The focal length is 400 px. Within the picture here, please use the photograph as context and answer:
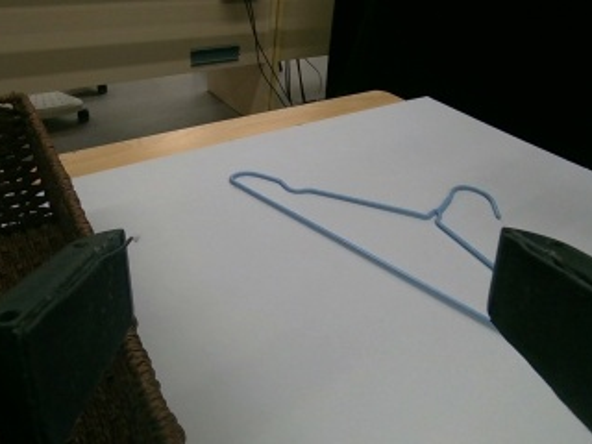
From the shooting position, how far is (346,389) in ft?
0.862

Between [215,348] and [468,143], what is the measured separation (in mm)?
483

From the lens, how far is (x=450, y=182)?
49.5 centimetres

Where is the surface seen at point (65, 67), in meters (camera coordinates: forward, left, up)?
(1.228, 0.741, 0.498)

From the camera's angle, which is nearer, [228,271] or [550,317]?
[550,317]

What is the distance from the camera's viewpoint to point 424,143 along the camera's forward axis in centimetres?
57.5

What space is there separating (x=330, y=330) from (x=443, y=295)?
107 mm

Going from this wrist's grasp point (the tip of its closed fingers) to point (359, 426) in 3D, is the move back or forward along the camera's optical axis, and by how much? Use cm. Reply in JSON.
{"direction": "forward", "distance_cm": 13.1}

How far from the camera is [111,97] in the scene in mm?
1917

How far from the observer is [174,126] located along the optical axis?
173.7 cm

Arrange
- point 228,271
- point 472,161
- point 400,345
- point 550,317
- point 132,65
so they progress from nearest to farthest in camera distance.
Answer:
point 550,317, point 400,345, point 228,271, point 472,161, point 132,65

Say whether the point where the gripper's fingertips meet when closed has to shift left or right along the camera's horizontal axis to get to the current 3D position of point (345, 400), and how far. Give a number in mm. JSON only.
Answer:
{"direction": "right", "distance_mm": 28}

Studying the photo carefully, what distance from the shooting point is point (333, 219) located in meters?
0.407

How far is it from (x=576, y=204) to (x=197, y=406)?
47.7 centimetres

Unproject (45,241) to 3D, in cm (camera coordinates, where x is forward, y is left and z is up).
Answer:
(32.4, 21.3, -1.7)

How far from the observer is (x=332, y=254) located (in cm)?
36.5

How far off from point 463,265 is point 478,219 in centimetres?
8.7

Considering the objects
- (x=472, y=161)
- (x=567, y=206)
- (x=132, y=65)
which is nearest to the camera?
(x=567, y=206)

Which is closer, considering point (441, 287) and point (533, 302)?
point (533, 302)

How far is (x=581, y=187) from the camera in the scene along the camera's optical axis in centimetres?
52.2

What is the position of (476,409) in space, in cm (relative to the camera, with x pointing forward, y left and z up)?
(26.4, -11.5, -12.0)

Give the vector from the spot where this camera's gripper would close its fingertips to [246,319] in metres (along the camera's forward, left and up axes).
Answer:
(0.182, 0.039, -0.066)

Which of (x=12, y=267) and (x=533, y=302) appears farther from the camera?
(x=12, y=267)

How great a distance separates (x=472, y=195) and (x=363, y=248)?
0.183 meters

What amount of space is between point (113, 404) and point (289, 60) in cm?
166.1

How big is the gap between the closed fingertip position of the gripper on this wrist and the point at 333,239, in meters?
0.271

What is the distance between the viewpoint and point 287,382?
0.260m
